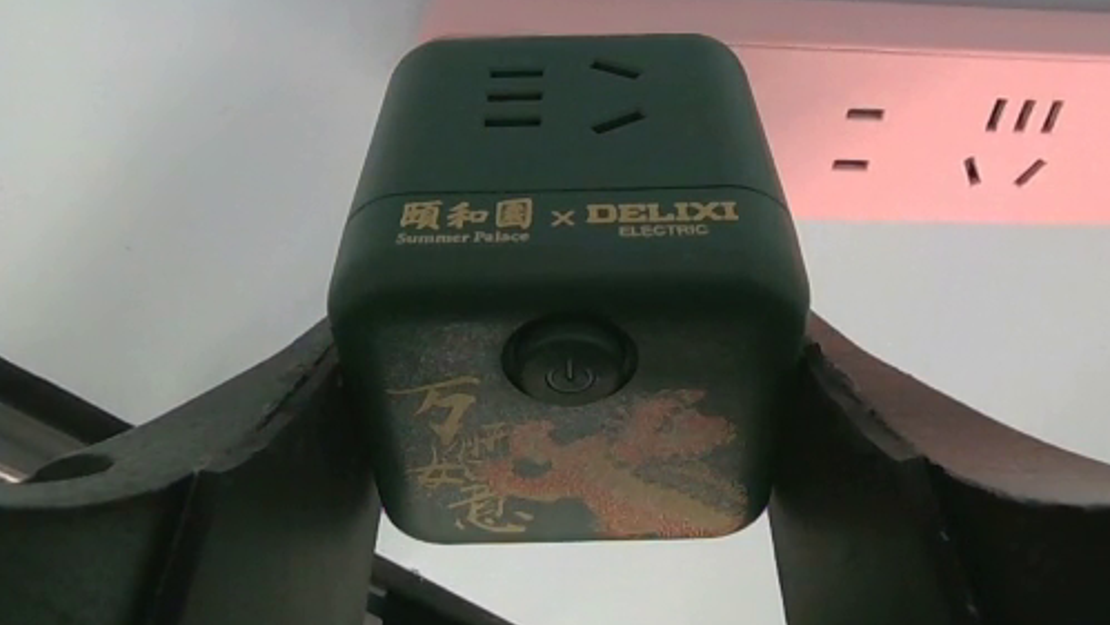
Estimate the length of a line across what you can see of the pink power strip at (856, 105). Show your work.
Actual span ~ 4.8 cm
Endpoints: (851, 220), (861, 2)
Span in the image = sqrt((861 - 851)**2 + (220 - 2)**2) = 218 px
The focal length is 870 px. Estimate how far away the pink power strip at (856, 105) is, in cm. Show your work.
Depth = focal length * actual span / span in the image = 870 * 4.8 / 218 = 19.2 cm
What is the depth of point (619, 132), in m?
0.12
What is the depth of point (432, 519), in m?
0.12
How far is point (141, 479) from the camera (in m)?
0.07
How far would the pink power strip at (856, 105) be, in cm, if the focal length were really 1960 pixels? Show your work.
Depth = focal length * actual span / span in the image = 1960 * 4.8 / 218 = 43.2 cm
